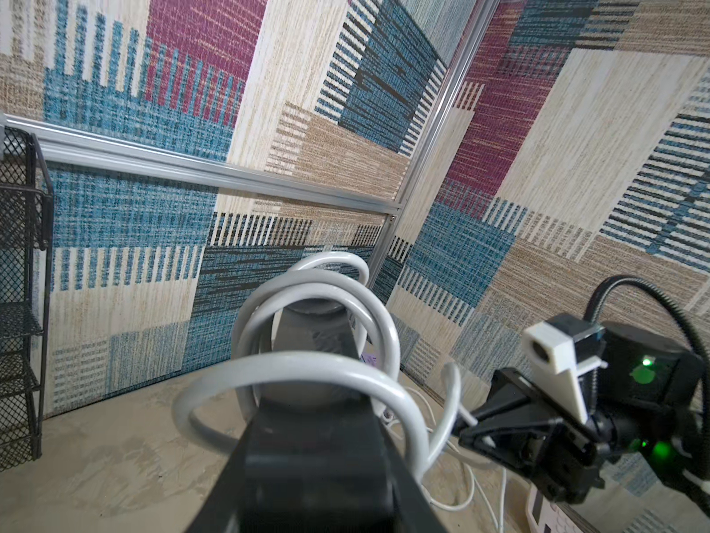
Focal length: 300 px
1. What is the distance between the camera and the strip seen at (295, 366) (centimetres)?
Around 7.6 centimeters.
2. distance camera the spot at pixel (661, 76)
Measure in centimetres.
I'd say 59.5 centimeters.
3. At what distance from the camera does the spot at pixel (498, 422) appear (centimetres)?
The camera is 30.2 centimeters from the spot at pixel (498, 422).
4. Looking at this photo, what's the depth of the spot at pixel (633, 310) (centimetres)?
I'd say 64.3 centimeters.
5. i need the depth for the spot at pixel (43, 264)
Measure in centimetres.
The camera is 30.0 centimeters from the spot at pixel (43, 264).
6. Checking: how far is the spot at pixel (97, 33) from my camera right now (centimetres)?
I'd estimate 24.8 centimeters.
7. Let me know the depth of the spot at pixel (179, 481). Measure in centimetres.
About 39.4 centimeters from the camera.
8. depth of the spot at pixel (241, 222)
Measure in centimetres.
About 49.9 centimeters.
